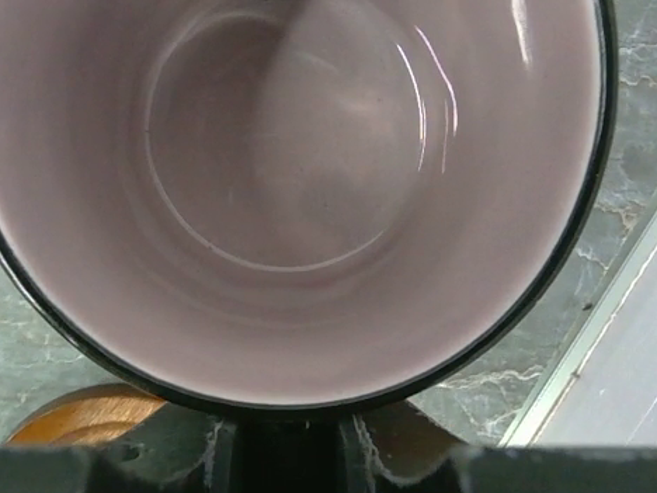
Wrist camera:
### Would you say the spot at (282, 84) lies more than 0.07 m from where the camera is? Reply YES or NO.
YES.

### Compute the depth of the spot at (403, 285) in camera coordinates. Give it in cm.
11.2 cm.

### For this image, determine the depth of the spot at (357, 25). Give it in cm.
13.3 cm.

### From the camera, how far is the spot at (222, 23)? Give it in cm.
13.2 cm.

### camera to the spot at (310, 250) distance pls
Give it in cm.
13.6 cm.

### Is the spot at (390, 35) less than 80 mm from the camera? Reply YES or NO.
NO.

